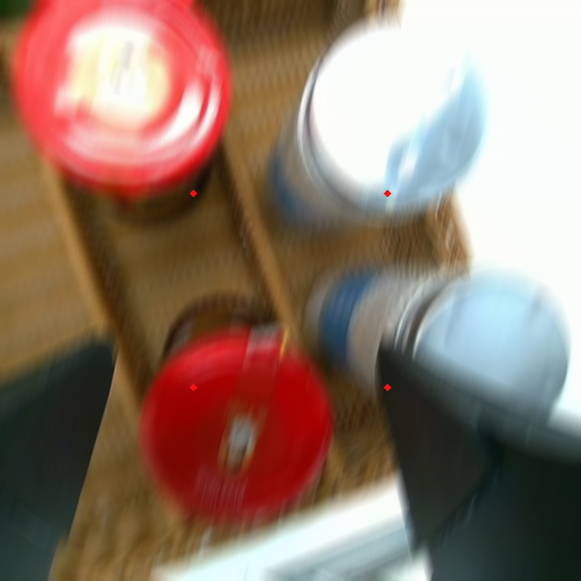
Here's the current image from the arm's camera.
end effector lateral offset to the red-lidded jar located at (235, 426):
0.3 centimetres to the left
